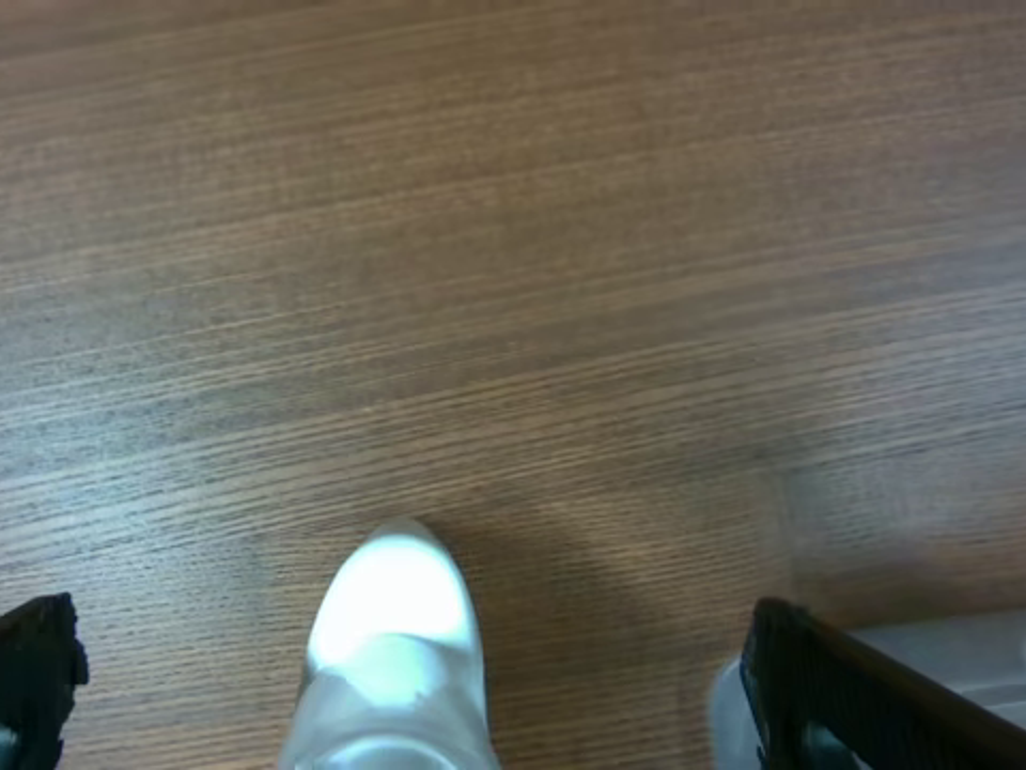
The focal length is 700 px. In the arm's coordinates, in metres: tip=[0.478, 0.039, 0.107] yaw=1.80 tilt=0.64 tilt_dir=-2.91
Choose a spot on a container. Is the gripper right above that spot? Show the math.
Container: pixel (950, 661)
Spot straight below the gripper: (414, 565)
Gap right in the picture ~ 0.164 m
Gap up in the picture ~ -0.028 m
Picture right, in the arm's axes = (cos(yaw), sin(yaw)) = (cos(1.80), sin(1.80)) = (-0.227, 0.974)
Picture up, in the arm's axes = (-sin(yaw), cos(yaw)) = (-0.974, -0.227)
Move = gap right * picture right + gap up * picture up = 0.164 * (-0.227, 0.974) + (-0.028) * (-0.974, -0.227) = (-0.010, 0.166) m
New position = tip + move = (0.478, 0.039) + (-0.010, 0.166) = (0.468, 0.205) m
Length of the move = sqrt((-0.010)**2 + 0.166**2) = 0.166 m
Lined up (within 0.02 m)? 0.166 >= 0.02, so no
